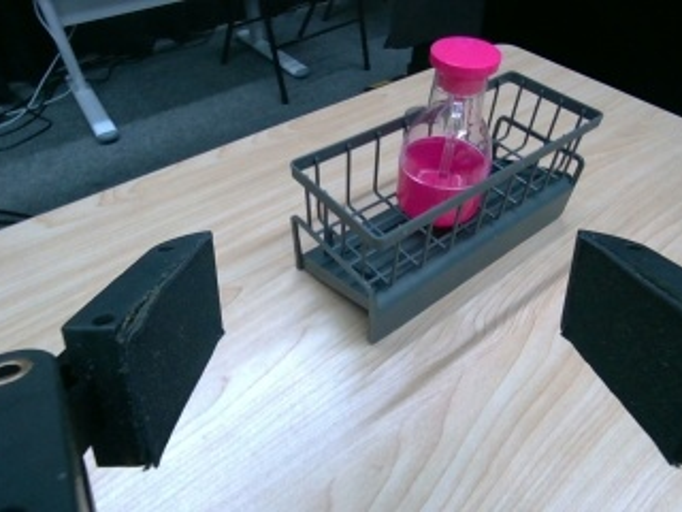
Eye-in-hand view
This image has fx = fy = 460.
Query: From the camera, how far is the spot at pixel 88,395?
Result: About 69 millimetres from the camera.
Query: What's the camera-distance offset of the spot at pixel 126,39 beyond the spot at pixel 602,387?
Result: The spot at pixel 126,39 sits 1772 millimetres further back.
Query: How much farther into the scene does the spot at pixel 152,135 lie than the spot at pixel 493,421?
Result: The gap is 1356 millimetres.
Query: Distance of the spot at pixel 437,284 from camera < 700 millimetres? Reply YES or NO.
Result: YES
Query: Distance of the spot at pixel 403,301 from the lens?
Result: Depth: 318 millimetres.
Query: So how far is the spot at pixel 602,387 from the spot at pixel 88,395?
Result: About 322 millimetres, straight-line.
